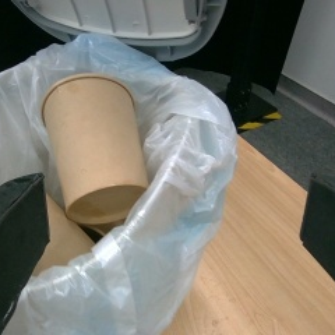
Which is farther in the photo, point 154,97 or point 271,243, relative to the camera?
point 271,243

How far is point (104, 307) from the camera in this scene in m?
0.131

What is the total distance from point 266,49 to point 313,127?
44.6cm

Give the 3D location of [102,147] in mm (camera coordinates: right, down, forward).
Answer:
(-38, -12, 176)

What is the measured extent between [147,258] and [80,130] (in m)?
0.085

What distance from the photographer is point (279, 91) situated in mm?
1748

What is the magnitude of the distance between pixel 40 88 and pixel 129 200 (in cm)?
14.8

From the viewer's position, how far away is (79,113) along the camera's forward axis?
0.607 ft

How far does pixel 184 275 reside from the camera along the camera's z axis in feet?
0.651

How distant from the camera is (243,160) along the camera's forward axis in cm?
52.1

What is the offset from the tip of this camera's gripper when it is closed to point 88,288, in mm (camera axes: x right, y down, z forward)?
(-36, 46, 16)

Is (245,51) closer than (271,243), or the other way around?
(271,243)

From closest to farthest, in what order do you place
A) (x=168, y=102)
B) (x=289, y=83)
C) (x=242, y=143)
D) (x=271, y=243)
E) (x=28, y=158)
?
(x=168, y=102), (x=28, y=158), (x=271, y=243), (x=242, y=143), (x=289, y=83)

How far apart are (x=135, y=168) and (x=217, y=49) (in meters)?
1.524

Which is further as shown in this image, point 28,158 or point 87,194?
point 28,158

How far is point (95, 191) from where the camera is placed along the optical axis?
167 mm

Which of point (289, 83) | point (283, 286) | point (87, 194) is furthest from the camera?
point (289, 83)

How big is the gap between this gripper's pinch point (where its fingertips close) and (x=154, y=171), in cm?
8.1

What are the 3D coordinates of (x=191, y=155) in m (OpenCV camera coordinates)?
(0.015, -0.007, 0.187)

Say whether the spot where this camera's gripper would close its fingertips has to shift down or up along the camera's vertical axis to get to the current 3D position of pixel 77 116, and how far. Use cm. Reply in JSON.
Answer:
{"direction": "up", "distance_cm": 3.8}

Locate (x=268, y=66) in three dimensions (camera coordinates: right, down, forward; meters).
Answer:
(0.472, -0.475, 1.451)

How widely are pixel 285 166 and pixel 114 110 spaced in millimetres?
1263

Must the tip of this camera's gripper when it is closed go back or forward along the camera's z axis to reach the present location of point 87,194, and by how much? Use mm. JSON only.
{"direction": "forward", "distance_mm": 54}

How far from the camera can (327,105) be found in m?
1.559

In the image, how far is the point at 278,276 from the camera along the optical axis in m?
0.378

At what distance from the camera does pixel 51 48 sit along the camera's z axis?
0.258m

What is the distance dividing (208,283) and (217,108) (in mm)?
246
